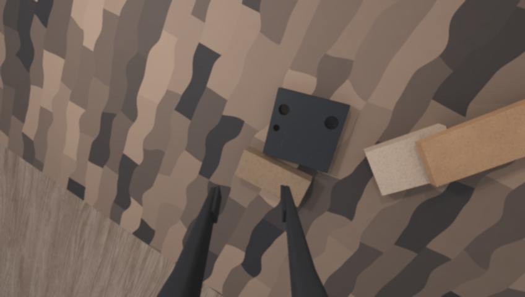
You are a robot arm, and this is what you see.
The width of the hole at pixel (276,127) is 10 millimeters.
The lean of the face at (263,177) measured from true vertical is 90 deg.
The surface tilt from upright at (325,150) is 90 deg.
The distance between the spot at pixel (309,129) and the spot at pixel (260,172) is 106 millimeters.
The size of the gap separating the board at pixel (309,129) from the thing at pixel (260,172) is 5 millimeters.
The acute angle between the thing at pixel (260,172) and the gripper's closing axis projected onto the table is 23 deg.
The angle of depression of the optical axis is 68 deg.
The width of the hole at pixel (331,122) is 20 millimeters.
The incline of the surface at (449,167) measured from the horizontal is 10 deg.
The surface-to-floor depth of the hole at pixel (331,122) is 15 millimeters.
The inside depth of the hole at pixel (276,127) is 13 millimeters.
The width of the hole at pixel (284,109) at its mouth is 17 millimeters.
